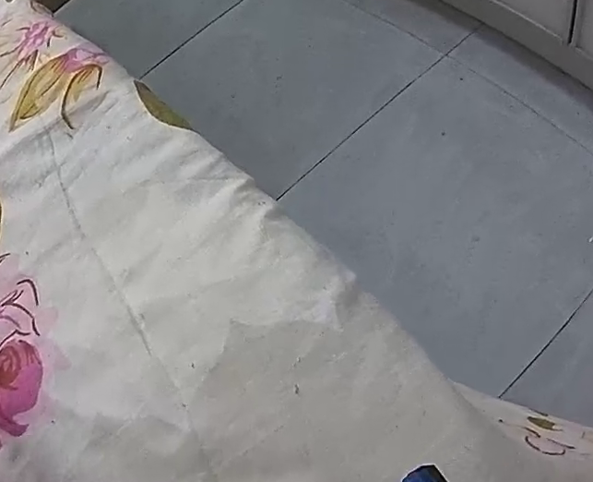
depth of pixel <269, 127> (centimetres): 66
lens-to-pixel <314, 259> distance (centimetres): 20
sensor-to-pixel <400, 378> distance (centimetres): 17
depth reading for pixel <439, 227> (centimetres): 55
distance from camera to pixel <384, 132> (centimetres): 62
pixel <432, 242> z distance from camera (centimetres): 55
